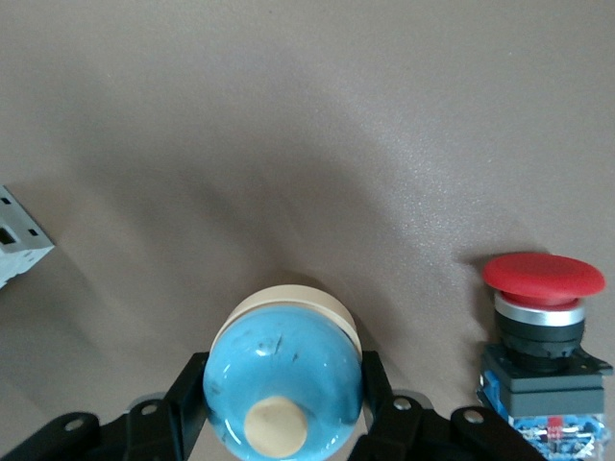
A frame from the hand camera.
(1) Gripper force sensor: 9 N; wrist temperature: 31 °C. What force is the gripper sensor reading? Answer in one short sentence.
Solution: The gripper force sensor reads 9 N.
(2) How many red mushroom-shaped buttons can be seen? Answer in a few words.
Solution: Just one.
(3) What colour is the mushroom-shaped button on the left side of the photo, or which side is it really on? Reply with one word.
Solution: Right
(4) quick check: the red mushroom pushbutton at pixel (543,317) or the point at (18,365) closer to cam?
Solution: the red mushroom pushbutton at pixel (543,317)
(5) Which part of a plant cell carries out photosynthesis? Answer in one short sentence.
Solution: Photosynthesis takes place in the chloroplasts.
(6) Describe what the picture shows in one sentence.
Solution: A black gripper is near a shiny blue rounded object with a cream centre, with a red mushroom-shaped button on the right and part of a white item on the left, all on a plain greyish surface.
